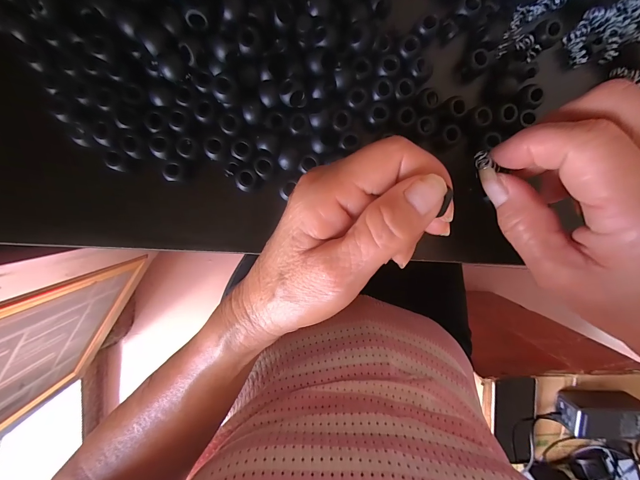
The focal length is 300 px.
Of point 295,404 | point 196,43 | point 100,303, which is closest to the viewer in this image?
point 196,43

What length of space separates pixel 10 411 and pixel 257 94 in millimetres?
899

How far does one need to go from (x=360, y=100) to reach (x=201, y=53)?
0.312ft

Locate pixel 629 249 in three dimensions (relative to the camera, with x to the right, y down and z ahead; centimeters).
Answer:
(11.6, 0.4, 11.1)

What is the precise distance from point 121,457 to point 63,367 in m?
0.76

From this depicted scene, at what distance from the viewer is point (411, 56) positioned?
0.586 ft

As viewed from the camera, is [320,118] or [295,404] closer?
[320,118]

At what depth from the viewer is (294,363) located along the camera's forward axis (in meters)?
0.28

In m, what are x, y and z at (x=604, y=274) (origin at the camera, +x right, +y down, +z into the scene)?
(0.120, 0.015, 0.124)

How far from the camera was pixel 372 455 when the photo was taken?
0.19 m

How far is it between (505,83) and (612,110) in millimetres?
81

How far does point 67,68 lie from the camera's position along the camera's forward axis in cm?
17.2

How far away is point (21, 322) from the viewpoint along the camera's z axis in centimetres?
49.0

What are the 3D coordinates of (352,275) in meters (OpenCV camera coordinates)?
(0.013, 0.014, 0.121)

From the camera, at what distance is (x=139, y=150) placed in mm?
179

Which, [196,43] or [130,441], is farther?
[130,441]

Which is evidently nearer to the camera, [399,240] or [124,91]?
[399,240]

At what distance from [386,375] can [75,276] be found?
0.58 m

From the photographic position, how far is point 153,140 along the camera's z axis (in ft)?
0.57

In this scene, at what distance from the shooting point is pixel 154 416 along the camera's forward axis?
0.615 feet

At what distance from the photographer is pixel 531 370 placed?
0.49 meters

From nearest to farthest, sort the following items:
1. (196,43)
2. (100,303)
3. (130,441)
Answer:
(196,43) < (130,441) < (100,303)

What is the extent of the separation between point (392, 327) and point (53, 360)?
79.8cm
